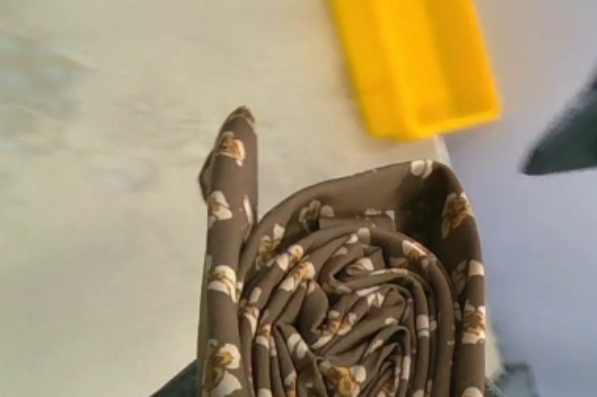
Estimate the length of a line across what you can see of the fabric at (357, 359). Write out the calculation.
Actual size ≈ 4.2 cm
Edges: (198, 357), (482, 362)
Size in the image = √((482 − 198)² + (362 − 357)²) = 284 px
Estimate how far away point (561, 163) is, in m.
0.284
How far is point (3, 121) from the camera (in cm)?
40.3
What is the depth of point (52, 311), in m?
0.410
